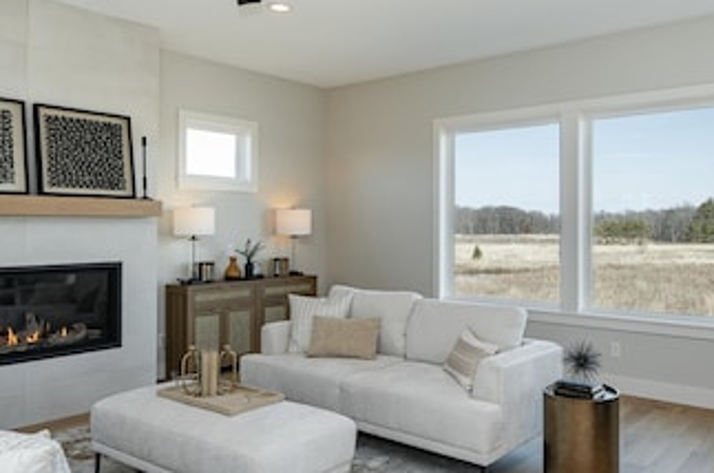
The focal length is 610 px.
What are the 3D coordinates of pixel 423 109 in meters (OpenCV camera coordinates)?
(0.69, -1.27, 6.09)

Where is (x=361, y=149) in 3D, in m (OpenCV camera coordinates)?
(0.09, -0.94, 6.64)

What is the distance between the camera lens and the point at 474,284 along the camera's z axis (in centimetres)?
588

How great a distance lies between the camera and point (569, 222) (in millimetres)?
5047

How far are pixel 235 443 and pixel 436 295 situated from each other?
11.7 ft

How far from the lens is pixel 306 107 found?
22.3 ft

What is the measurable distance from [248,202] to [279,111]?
1.03 metres

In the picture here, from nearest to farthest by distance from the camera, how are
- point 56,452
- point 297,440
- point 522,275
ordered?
point 56,452
point 297,440
point 522,275

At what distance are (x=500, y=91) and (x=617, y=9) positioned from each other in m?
1.42

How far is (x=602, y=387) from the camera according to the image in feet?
9.97

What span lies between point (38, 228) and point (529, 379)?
3.42m

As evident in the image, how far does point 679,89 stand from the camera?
4.39 meters

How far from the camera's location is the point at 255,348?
5758 millimetres

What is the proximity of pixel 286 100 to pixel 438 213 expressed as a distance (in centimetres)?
203

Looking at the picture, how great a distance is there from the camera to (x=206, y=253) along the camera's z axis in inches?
233

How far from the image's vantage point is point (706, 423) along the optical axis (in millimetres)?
3939

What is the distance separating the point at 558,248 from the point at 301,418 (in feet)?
10.3

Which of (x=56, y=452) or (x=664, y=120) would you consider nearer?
(x=56, y=452)

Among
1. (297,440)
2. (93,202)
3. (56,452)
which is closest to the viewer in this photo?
(56,452)

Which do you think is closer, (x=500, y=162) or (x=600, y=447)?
(x=600, y=447)

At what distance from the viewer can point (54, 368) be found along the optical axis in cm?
452

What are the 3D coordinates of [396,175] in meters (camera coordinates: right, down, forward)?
(0.44, -0.63, 6.32)
